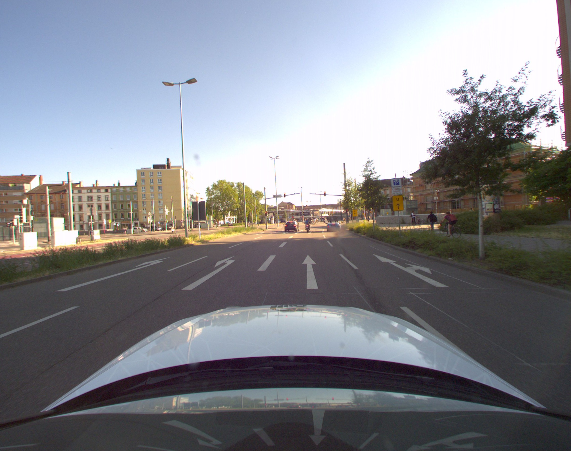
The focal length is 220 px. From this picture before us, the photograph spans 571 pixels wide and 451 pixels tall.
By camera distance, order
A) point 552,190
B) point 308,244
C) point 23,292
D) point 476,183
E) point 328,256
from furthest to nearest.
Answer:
point 552,190
point 308,244
point 328,256
point 476,183
point 23,292

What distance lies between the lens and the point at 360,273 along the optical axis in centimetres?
631

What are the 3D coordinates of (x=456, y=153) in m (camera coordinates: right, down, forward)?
(5.20, -2.17, 6.77)

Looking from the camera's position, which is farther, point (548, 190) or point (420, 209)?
point (420, 209)

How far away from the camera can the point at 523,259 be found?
5.17 metres

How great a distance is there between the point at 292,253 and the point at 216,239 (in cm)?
1042

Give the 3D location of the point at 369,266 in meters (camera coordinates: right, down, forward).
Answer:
(2.69, 1.31, 7.20)

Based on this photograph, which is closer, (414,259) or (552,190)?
(414,259)

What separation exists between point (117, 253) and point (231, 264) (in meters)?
6.68

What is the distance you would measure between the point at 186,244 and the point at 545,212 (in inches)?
1275

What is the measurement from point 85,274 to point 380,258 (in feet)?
33.2

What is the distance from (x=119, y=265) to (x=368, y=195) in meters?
17.1

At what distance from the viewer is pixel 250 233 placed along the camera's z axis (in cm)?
2685

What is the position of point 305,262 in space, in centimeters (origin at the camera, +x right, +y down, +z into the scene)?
(72, 134, 822)

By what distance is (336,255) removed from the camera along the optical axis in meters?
9.64

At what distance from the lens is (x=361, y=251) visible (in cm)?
1071

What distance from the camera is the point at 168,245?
43.6 ft

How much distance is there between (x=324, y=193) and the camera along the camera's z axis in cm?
3787

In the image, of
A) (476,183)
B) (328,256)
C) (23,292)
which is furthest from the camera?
(328,256)

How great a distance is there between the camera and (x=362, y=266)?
287 inches

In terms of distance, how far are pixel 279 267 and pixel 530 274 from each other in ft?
19.9

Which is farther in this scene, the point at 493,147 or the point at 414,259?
the point at 414,259

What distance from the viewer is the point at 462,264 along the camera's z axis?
21.9ft
